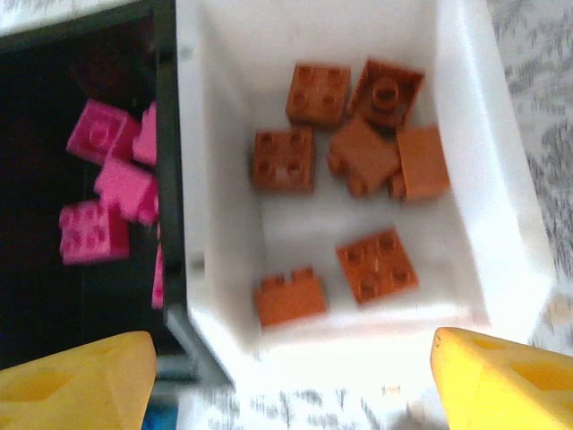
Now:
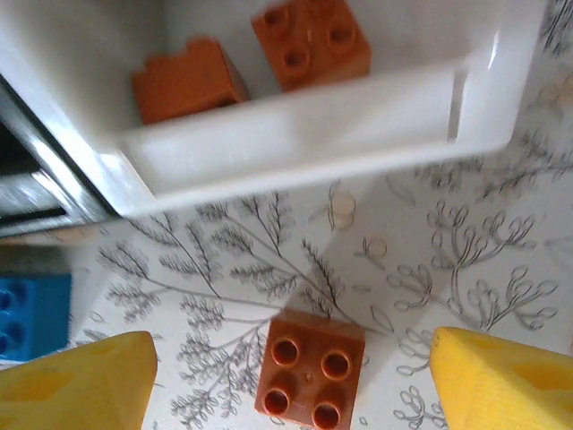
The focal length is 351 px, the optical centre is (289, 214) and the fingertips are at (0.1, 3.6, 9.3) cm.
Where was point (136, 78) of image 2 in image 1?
[256, 294]
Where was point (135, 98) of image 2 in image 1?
[255, 307]
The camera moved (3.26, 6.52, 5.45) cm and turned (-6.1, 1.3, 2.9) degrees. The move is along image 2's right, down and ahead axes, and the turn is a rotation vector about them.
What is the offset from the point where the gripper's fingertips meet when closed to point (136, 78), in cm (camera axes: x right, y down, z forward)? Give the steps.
Match in image 1: (256, 294)
Lens distortion: small
Corrected for the turn = (256, 294) rotated by (6.1, -1.3, -2.9) degrees = (252, 257)
Disparity in y = 257 - 78 = 179 px
Pixels from centre = 257 - 214 = 43 px
Depth = (focal length × move down - pixels from centre × move ahead) / disparity = (351 × 6.52 - 43 × 5.45) / 179 = (2288.52 - 234.35) / 179 = 2054.17 / 179 = 11.5 cm
Right of the camera = (x - centre x) × depth / focal length = (136 - 289) × 11.5 / 351 = -5.0 cm
Down from the camera = (y - centre y) × depth / focal length = (78 - 214) × 11.5 / 351 = -4.5 cm
From the fingertips = (right, down, depth) - fingertips = (-5.0, -4.5, 11.5) - (0.1, 3.6, 9.3) = (-5.1, -8.1, 2.2) cm
If I closed now, would that point be between the fingertips? no
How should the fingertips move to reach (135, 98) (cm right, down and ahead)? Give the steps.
Match in image 1: (255, 307)
Lens distortion: small
Corrected for the turn = (255, 307) rotated by (6.1, -1.3, -2.9) degrees = (252, 270)
Disparity in y = 270 - 98 = 172 px
Pixels from centre = 270 - 214 = 56 px
Depth = (focal length × move down - pixels from centre × move ahead) / disparity = (351 × 6.52 - 56 × 5.45) / 172 = (2288.52 - 305.2) / 172 = 1983.32 / 172 = 11.5 cm
Right of the camera = (x - centre x) × depth / focal length = (135 - 289) × 11.5 / 351 = -5.0 cm
Down from the camera = (y - centre y) × depth / focal length = (98 - 214) × 11.5 / 351 = -3.8 cm
From the fingertips = (right, down, depth) - fingertips = (-5.0, -3.8, 11.5) - (0.1, 3.6, 9.3) = (-5.1, -7.4, 2.2) cm
If I closed now, would that point be between the fingertips? no
